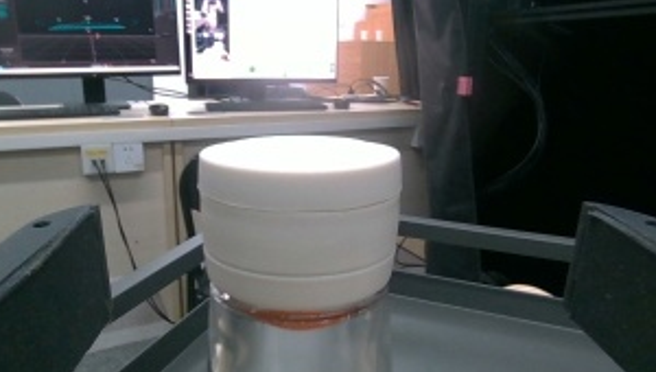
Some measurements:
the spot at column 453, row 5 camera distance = 57.7 inches
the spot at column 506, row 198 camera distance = 61.2 inches
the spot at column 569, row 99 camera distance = 56.0 inches
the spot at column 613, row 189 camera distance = 53.6 inches
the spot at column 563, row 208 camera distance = 58.5 inches
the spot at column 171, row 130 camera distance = 56.4 inches
